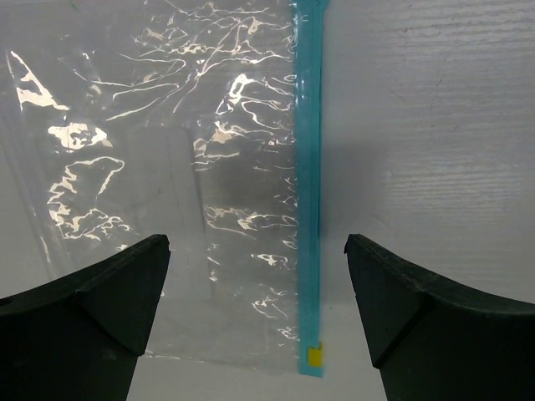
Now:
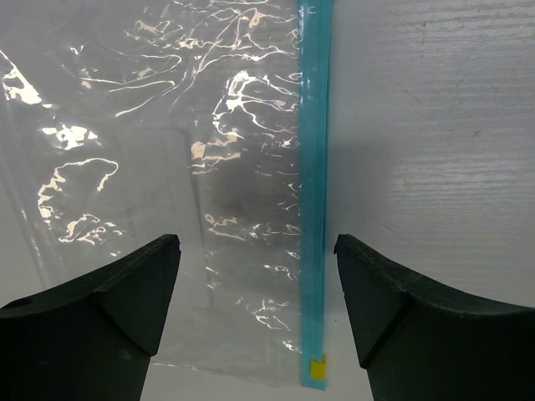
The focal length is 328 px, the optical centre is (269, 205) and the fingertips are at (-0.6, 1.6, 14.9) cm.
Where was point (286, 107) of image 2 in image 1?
[282, 106]
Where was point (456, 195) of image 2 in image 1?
[439, 186]
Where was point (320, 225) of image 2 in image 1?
[315, 216]
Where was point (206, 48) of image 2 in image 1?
[208, 53]
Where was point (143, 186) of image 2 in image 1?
[148, 183]
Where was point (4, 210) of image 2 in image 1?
[14, 207]
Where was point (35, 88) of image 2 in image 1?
[48, 90]
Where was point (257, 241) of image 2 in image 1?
[255, 233]
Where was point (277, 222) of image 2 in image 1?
[275, 214]
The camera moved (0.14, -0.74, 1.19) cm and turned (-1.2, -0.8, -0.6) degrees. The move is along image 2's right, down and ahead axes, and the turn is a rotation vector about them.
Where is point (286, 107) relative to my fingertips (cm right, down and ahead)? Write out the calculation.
Match in image 1: (282, 106)
Lens distortion: small
Without the rotation = (282, 106) rotated by (1.2, 0.8, 0.6) degrees = (288, 99)
Parallax in y = 99 - 107 = -8 px, too small to triangulate
Depth by eye ≈ 14.5 cm
Right of the camera = (x - centre x) · depth / focal length = (286 - 269) · 14.5 / 328 = 0.8 cm
Down from the camera = (y - centre y) · depth / focal length = (107 - 205) · 14.5 / 328 = -4.3 cm
From the fingertips = (right, down, depth) - fingertips = (0.8, -4.3, 14.5) - (-0.6, 1.6, 14.9) = (1.4, -5.9, -0.4) cm
If I closed now, would that point be between the fingertips? no
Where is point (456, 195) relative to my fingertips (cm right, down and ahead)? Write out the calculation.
Match in image 1: (439, 186)
Lens distortion: small
Without the rotation = (439, 186) rotated by (1.2, 0.8, 0.6) degrees = (445, 181)
Parallax in y = 181 - 195 = -14 px
Pixels from centre = 181 - 205 = -24 px
Depth = (focal length · move down - pixels from centre · move ahead) / parallax = (328 · (-0.74) - (-24) · 1.19) / (-14) = (-242.72 - (-28.56)) / (-14) = -214.16 / (-14) = 15.3 cm
Right of the camera = (x - centre x) · depth / focal length = (456 - 269) · 15.3 / 328 = 8.7 cm
Down from the camera = (y - centre y) · depth / focal length = (195 - 205) · 15.3 / 328 = -0.5 cm
From the fingertips = (right, down, depth) - fingertips = (8.7, -0.5, 15.3) - (-0.6, 1.6, 14.9) = (9.3, -2.1, 0.4) cm
If I closed now, would that point be between the fingertips? no
